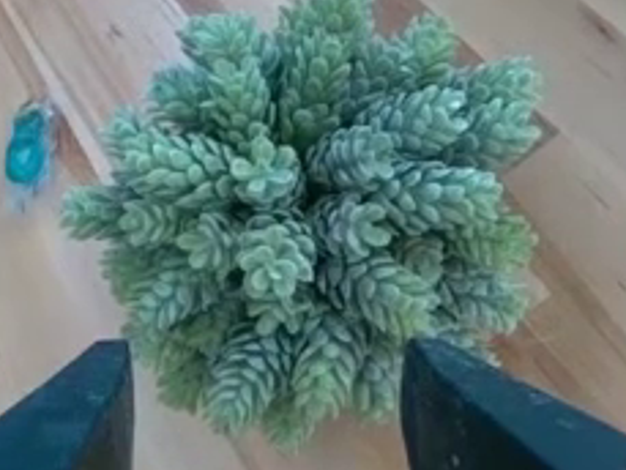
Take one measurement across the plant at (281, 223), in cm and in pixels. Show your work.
Physical span ≈ 13.9 cm
Opposite edges: (127, 309), (536, 82)
Apparent span = √((536 − 127)² + (309 − 82)²) = 468 px
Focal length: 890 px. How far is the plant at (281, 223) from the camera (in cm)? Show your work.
Depth = focal length × physical span / apparent span = 890 × 13.9 / 468 = 26.4 cm
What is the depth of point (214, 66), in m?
0.264
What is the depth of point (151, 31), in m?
0.486
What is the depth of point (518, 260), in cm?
25.4
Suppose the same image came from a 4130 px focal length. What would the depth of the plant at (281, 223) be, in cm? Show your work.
Depth = focal length × physical span / apparent span = 4130 × 13.9 / 468 = 122.7 cm
